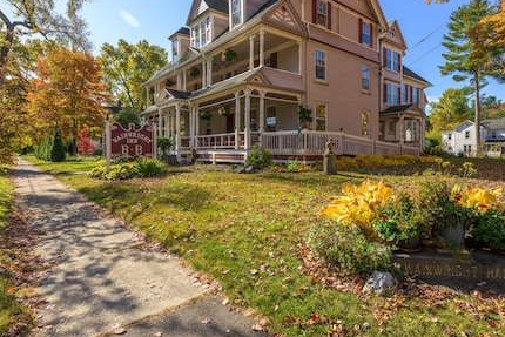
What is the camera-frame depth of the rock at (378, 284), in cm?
348.6
